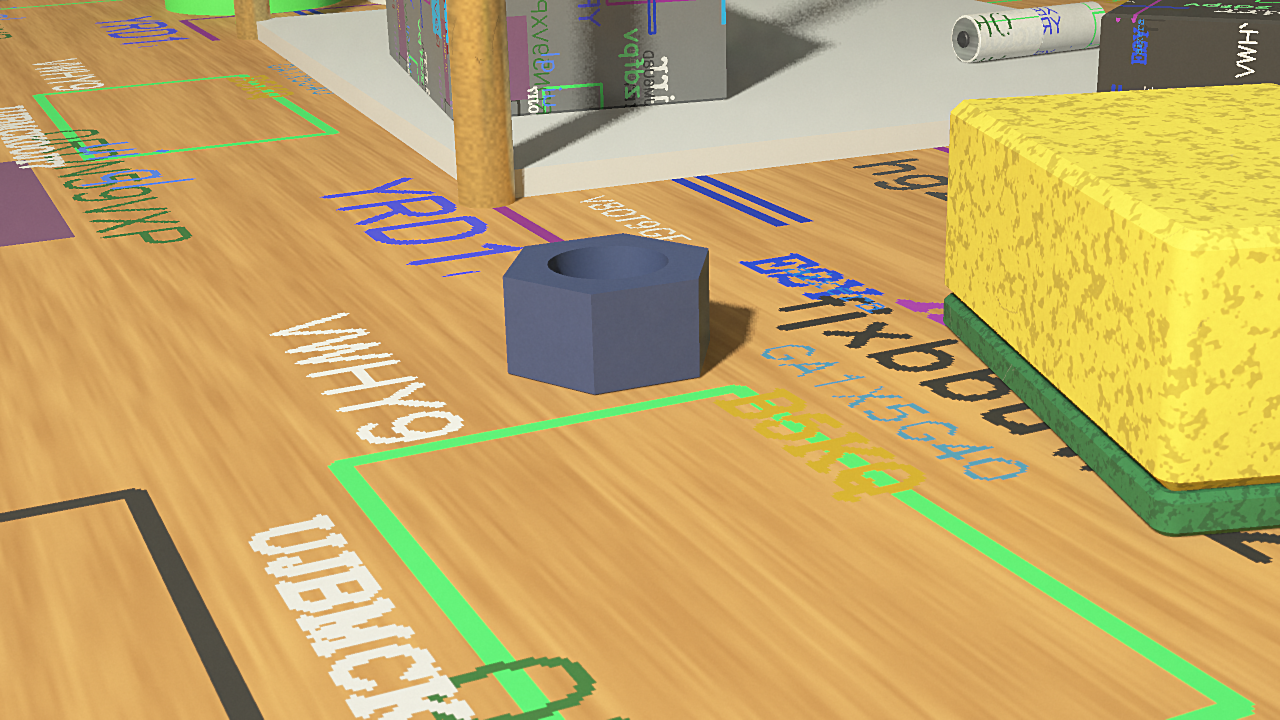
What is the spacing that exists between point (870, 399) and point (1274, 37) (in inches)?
6.97

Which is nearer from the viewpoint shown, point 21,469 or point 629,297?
point 21,469

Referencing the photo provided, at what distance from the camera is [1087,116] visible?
27.4cm

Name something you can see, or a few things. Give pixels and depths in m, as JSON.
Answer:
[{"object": "nut", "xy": [607, 314], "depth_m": 0.270}]

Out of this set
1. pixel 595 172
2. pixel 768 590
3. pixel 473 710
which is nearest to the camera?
pixel 473 710

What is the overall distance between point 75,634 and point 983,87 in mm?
342

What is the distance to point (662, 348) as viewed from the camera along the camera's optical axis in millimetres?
276

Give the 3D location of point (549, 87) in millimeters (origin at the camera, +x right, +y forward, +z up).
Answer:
(-24, 459, 73)

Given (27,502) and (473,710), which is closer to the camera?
(473,710)

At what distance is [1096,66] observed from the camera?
0.509 metres

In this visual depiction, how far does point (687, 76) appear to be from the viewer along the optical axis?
468mm

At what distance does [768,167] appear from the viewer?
424mm

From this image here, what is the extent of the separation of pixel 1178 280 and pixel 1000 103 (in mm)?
84

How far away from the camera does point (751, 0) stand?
2.194 ft

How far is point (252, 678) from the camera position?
0.191 meters

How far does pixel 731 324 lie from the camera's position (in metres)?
0.307

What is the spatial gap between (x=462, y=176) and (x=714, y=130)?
0.075 metres

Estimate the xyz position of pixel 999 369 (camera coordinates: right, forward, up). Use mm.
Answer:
(58, 274, -2)
